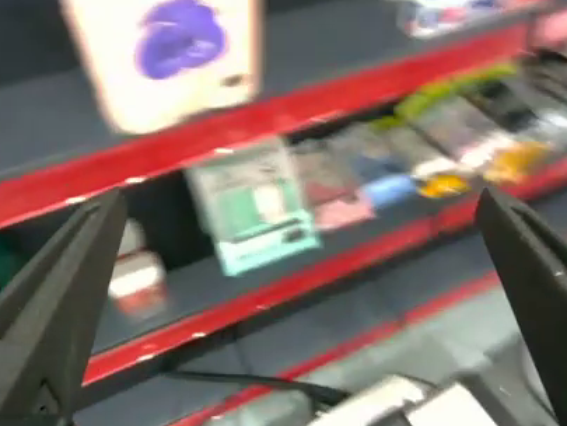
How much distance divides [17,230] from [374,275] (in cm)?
85.8

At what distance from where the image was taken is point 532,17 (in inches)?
23.60

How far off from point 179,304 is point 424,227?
50.1cm

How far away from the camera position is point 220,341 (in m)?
1.09

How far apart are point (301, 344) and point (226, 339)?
0.606 ft

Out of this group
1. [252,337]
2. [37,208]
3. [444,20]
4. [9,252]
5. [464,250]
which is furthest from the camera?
[464,250]

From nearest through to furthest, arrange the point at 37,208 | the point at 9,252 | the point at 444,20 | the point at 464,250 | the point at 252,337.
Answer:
the point at 37,208 → the point at 444,20 → the point at 9,252 → the point at 252,337 → the point at 464,250

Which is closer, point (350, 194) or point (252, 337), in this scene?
point (350, 194)

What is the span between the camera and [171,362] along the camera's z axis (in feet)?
3.41

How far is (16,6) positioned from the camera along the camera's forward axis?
574 mm

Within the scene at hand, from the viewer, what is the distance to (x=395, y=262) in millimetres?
1277

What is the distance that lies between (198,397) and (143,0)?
86.8cm

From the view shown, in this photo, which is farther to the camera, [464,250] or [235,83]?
[464,250]

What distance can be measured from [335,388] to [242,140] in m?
0.91

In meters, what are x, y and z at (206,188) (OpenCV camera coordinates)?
(-0.127, -0.040, 0.768)

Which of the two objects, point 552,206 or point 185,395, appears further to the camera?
point 552,206

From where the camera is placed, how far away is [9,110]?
458mm

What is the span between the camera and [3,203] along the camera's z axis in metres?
0.41

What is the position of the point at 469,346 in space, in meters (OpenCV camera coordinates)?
(0.543, 0.389, 1.341)

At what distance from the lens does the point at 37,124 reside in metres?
0.45

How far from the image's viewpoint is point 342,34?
1.795ft

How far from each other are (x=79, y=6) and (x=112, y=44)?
36mm

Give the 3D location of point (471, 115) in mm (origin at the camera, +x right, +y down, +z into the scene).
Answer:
(396, -204, 980)
